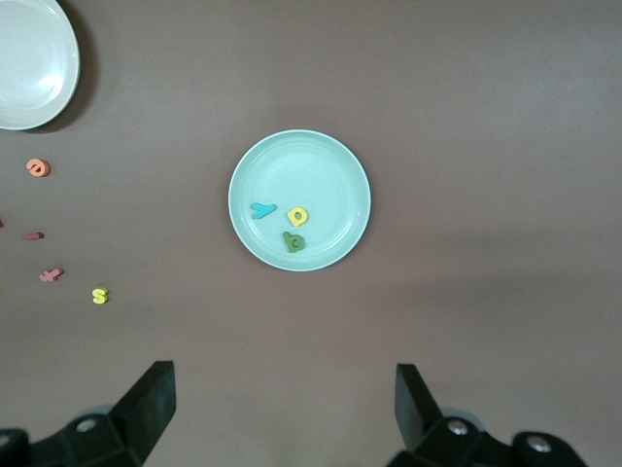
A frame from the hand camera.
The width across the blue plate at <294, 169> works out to 19.8 cm.
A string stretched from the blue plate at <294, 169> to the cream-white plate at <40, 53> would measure 38.6 cm.
